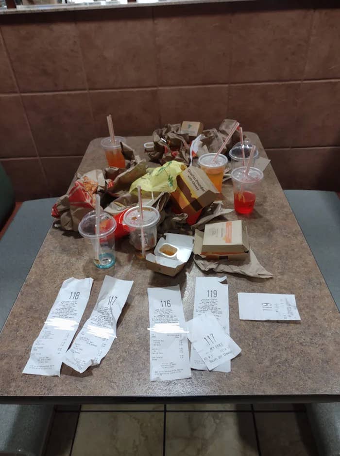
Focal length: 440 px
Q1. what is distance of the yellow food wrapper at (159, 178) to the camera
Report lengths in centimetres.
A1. 93.3 cm from the camera.

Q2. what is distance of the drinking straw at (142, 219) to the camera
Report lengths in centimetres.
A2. 84.9 cm from the camera.

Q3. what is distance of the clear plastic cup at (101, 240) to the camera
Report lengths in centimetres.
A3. 87.4 cm from the camera.

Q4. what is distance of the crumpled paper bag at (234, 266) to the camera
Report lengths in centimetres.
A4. 83.4 cm from the camera.

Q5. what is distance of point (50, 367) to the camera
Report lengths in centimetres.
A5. 69.3 cm from the camera.

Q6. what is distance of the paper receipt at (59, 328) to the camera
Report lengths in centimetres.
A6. 74.6 cm from the camera.

